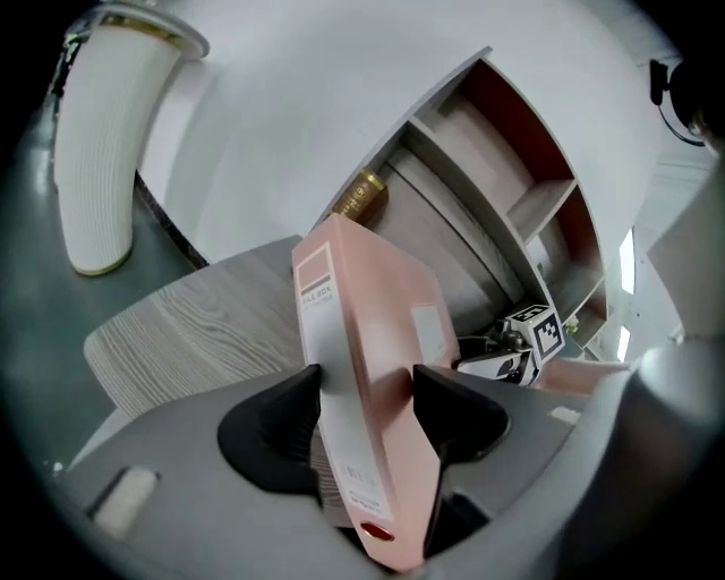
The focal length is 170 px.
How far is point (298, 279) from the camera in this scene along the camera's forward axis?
0.341 feet

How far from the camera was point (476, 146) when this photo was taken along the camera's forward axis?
0.960ft

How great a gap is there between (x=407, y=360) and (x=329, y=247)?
0.08 m

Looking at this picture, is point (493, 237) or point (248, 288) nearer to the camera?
point (248, 288)

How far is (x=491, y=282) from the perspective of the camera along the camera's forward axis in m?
0.42

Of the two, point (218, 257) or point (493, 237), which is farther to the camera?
point (218, 257)

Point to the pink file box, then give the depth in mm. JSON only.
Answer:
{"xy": [364, 339], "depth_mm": 82}

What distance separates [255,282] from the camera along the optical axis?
0.767 feet

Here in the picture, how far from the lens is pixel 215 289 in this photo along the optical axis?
17.8cm

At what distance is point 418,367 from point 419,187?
384 millimetres

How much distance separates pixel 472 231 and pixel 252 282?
46.8cm

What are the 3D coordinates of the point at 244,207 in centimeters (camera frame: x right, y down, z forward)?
(-37.7, -24.2, 44.0)

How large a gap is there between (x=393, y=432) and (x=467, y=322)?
0.52 m

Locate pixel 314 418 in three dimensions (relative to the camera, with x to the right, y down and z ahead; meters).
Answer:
(-0.026, 0.068, 0.072)

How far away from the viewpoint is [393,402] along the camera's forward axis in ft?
0.26

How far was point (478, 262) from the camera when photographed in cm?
40.6

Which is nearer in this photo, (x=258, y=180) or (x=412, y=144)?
(x=412, y=144)

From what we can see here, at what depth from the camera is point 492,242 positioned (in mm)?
363
